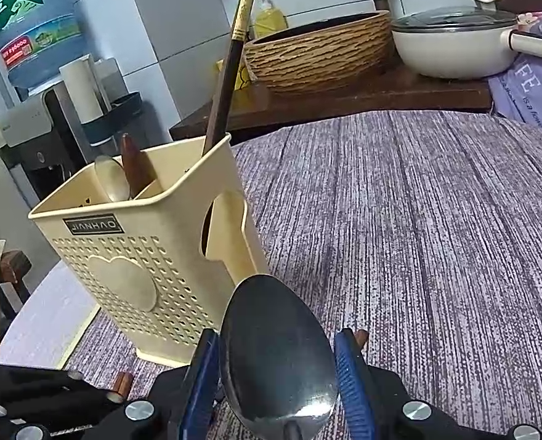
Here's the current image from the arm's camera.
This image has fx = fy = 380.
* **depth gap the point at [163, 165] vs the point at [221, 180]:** 0.043 metres
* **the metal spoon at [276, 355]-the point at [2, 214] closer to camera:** The metal spoon at [276, 355]
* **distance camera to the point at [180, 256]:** 0.183 metres
